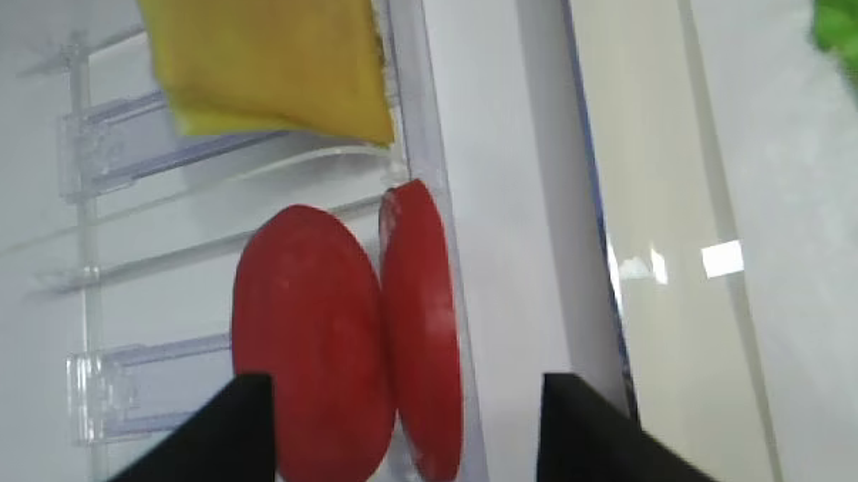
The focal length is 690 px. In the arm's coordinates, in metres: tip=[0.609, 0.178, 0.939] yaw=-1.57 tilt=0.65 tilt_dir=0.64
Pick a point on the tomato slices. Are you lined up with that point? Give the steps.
Tomato slices: pixel (346, 351)
Where the gripper would land, going straight down: (549, 389)
Gap right in the image ≈ -0.052 m
Gap up in the image ≈ 0.012 m
Image right, in the arm's axes = (cos(yaw), sin(yaw)) = (cos(-1.57), sin(-1.57)) = (0.001, -1.000)
Image up, in the arm's axes = (-sin(yaw), cos(yaw)) = (1.000, 0.001)
Move = gap right × image right + gap up × image up = -0.052 × (0.001, -1.000) + 0.012 × (1.000, 0.001) = (0.012, 0.052) m
Goal = tip + move = (0.609, 0.178) + (0.012, 0.052) = (0.621, 0.230) m
Length of the move = √(0.012² + 0.052²) = 0.053 m
Lined up (within 0.02 m)? 0.053 ≥ 0.02, so no
